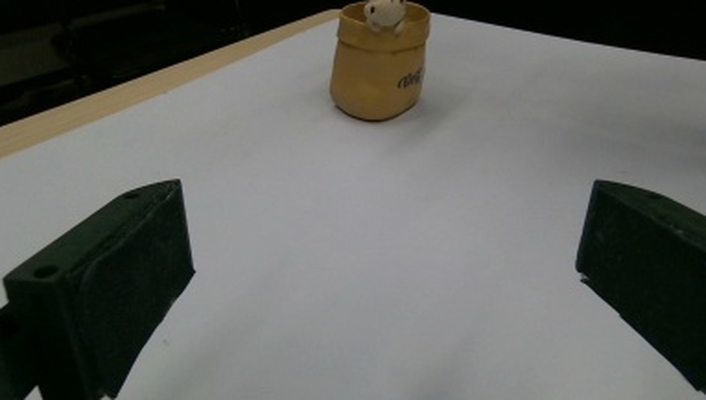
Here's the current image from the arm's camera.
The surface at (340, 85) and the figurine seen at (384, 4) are eight centimetres apart.
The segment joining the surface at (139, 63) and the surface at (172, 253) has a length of one hundred thirteen centimetres.
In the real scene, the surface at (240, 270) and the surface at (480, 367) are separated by thirteen centimetres, point to point.
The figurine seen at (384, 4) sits twenty-seven centimetres from the camera.
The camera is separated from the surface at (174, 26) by one hundred sixteen centimetres.
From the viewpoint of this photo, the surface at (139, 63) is one hundred two centimetres away.
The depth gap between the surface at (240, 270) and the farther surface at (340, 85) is twelve centimetres.
